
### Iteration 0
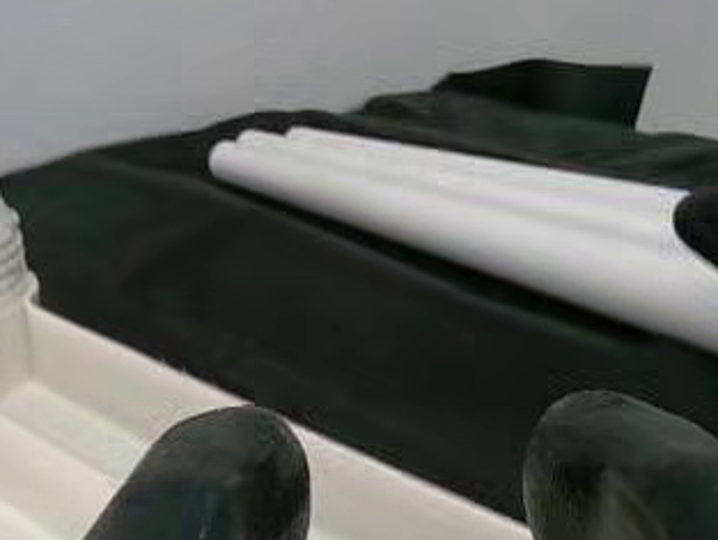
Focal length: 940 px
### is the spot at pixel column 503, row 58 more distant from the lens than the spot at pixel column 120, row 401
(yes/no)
Yes

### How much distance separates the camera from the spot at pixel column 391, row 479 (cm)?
25.3cm

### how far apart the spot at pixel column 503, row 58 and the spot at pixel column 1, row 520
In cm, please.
73.3cm


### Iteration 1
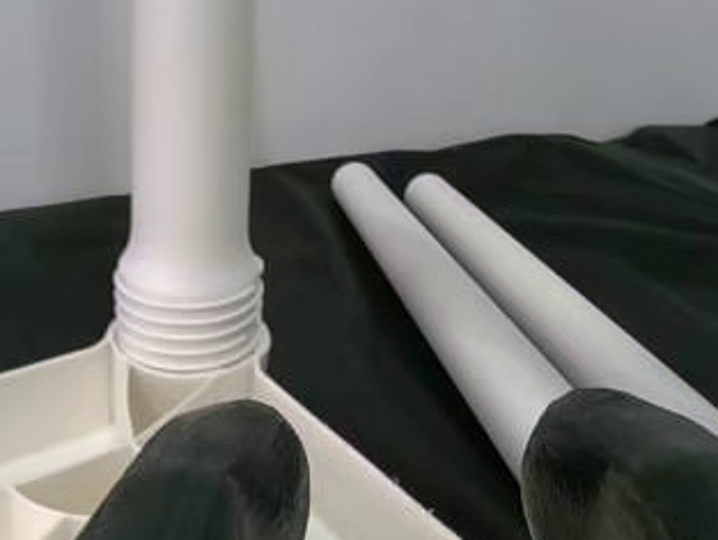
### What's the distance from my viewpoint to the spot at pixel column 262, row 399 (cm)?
30.4cm


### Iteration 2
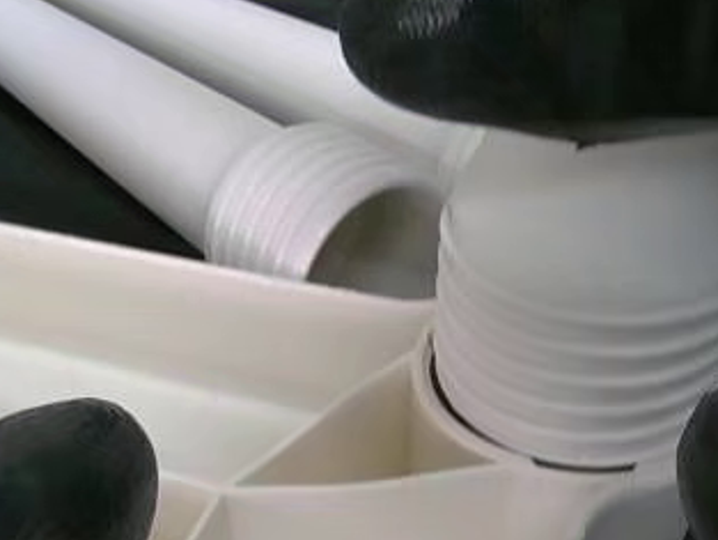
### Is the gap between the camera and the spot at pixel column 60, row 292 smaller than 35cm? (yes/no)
Yes

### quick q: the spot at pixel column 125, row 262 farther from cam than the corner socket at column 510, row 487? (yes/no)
Yes

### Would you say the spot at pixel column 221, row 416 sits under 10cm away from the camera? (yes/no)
No

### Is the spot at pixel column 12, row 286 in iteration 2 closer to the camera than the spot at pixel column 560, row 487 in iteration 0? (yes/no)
No

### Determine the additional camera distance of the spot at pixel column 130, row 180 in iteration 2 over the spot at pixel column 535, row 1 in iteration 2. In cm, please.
17.1cm

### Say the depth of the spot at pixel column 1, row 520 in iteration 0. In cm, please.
26.8cm

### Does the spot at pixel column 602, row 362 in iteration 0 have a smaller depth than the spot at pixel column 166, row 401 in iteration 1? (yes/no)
No

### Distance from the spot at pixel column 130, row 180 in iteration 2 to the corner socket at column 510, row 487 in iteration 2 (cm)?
15.4cm

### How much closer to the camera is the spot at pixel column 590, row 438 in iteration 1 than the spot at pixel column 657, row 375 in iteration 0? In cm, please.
28.6cm

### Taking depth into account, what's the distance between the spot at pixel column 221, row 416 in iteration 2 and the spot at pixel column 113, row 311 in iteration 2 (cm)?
3.2cm

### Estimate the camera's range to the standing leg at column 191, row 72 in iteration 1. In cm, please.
28.3cm

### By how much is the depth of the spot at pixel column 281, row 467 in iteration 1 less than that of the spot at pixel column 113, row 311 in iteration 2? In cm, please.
10.4cm

